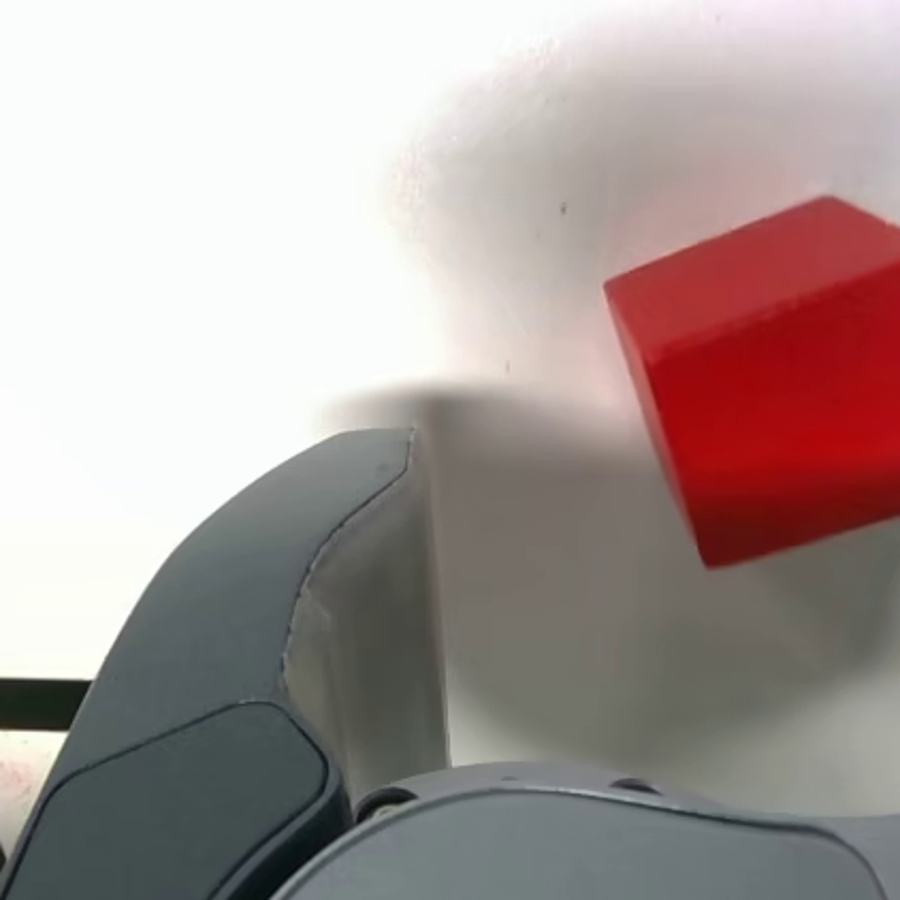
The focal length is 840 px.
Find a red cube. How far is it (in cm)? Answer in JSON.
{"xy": [788, 342], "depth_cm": 11.5}
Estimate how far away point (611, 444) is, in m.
0.17
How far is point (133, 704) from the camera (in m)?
0.08
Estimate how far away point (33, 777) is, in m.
0.23
